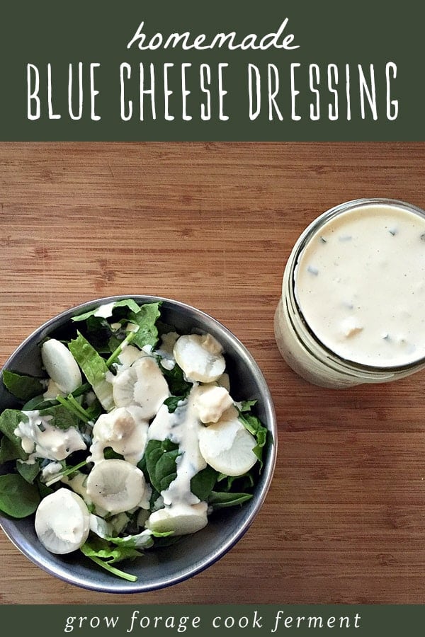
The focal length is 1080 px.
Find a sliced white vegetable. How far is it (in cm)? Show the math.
Location: (62, 521)
Edge pixels: (61, 554), (63, 487)
Size in pixels = sqrt((63 - 61)**2 + (554 - 487)**2) = 67 px
Actual size ~ 3.3 cm
Depth = focal length * actual size / size in pixels = 1080 * 3.3 / 67 = 53.2 cm
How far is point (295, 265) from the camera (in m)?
0.525
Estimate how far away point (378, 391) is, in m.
0.599
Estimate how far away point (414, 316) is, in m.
0.525
